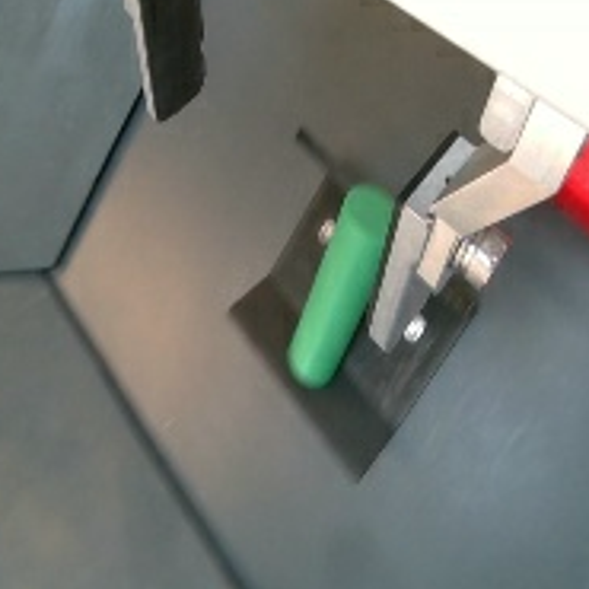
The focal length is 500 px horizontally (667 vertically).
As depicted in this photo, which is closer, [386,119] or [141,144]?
[386,119]

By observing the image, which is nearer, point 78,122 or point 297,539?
point 297,539

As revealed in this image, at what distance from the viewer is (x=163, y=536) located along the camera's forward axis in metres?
0.37

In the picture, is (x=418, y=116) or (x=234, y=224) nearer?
(x=418, y=116)

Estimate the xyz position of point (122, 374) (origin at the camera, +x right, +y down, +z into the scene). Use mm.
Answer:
(-148, 52, 417)

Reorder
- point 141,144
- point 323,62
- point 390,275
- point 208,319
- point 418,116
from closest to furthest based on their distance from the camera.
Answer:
point 390,275 < point 418,116 < point 323,62 < point 208,319 < point 141,144

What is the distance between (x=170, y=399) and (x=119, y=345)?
0.205 ft

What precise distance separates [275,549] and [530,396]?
7.42 inches

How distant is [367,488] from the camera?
1.121ft

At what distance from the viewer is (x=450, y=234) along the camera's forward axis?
0.365 ft

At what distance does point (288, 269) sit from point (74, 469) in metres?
0.20

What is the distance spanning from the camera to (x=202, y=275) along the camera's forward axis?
393mm

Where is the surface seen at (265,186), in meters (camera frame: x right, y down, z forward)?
(-0.022, -0.061, 0.375)

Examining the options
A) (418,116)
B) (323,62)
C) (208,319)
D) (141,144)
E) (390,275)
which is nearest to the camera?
(390,275)

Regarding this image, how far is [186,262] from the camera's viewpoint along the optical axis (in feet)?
1.30

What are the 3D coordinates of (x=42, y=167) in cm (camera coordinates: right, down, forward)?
(-21.9, -8.3, 41.2)

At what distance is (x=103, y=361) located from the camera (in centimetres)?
42.5

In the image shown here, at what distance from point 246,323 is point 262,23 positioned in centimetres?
17.7

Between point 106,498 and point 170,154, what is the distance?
0.699 ft

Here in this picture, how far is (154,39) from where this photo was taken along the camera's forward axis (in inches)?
5.64

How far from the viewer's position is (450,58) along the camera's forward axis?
1.087ft

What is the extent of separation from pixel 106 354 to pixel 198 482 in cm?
12.0

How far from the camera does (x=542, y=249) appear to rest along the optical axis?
0.31 metres
